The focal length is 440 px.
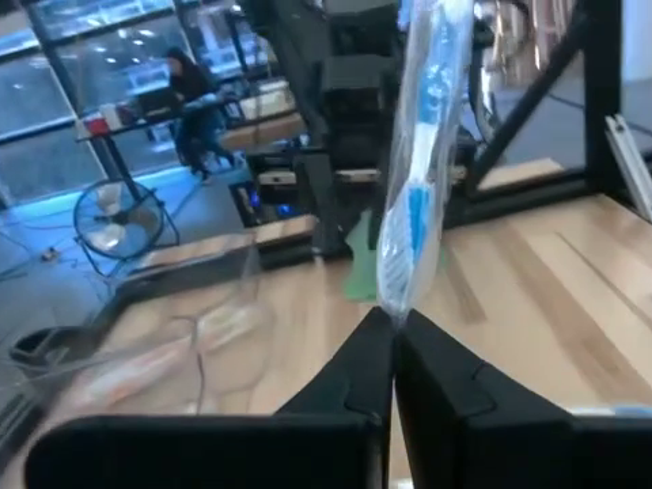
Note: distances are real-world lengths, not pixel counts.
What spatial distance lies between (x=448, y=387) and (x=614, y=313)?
41.2 centimetres

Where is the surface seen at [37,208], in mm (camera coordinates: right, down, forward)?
(-2928, -366, 4663)

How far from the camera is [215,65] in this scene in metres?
3.845

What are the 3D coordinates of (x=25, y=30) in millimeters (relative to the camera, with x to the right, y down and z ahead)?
(-2673, -1908, 4103)

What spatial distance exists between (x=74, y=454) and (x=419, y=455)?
6.1cm

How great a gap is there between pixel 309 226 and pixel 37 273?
3.664 metres

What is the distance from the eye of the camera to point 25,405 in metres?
0.494

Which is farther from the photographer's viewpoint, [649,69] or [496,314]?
[649,69]

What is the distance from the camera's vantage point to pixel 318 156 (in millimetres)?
337

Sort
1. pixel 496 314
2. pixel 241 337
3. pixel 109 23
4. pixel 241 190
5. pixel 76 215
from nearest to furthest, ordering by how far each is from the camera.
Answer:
pixel 496 314, pixel 241 337, pixel 241 190, pixel 76 215, pixel 109 23

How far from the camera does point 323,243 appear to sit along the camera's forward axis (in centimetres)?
63.6

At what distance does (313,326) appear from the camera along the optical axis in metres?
0.509

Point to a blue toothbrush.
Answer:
(416,150)

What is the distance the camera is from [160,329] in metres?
0.600

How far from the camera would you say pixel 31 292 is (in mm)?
3339

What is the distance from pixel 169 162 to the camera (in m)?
4.168

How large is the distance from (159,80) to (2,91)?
1.515 meters

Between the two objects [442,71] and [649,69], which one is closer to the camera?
[442,71]
